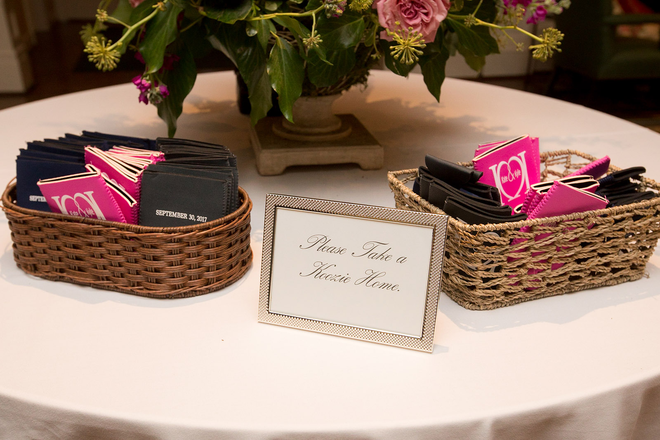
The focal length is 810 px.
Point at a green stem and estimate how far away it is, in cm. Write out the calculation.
Location: (497, 26)
Endpoints: (447, 14), (543, 39)
Apparent size = sqrt((543 - 447)^2 + (39 - 14)^2) = 99 px
Real size ≈ 13.1 cm
Distance from the camera = focal length * real size / apparent size = 810 * 13.1 / 99 = 107.2 cm
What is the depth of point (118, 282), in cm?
95.6
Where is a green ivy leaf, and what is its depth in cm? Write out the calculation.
Location: (247, 65)
Endpoints: (227, 24), (268, 110)
Apparent size = sqrt((268 - 227)^2 + (110 - 24)^2) = 95 px
Real size ≈ 12.9 cm
Distance from the camera = focal length * real size / apparent size = 810 * 12.9 / 95 = 110.0 cm
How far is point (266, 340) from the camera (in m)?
0.892
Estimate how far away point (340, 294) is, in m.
0.892
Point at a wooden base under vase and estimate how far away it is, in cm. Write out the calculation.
Location: (315, 148)
Endpoints: (253, 147), (382, 147)
Apparent size = 382 - 253 = 129 px
Real size ≈ 20.5 cm
Distance from the camera = focal length * real size / apparent size = 810 * 20.5 / 129 = 128.7 cm
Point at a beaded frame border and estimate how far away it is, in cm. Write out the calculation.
Location: (366, 215)
Endpoints: (263, 244), (439, 290)
Apparent size = sqrt((439 - 263)^2 + (290 - 244)^2) = 182 px
Real size ≈ 19.7 cm
Distance from the camera = focal length * real size / apparent size = 810 * 19.7 / 182 = 87.7 cm
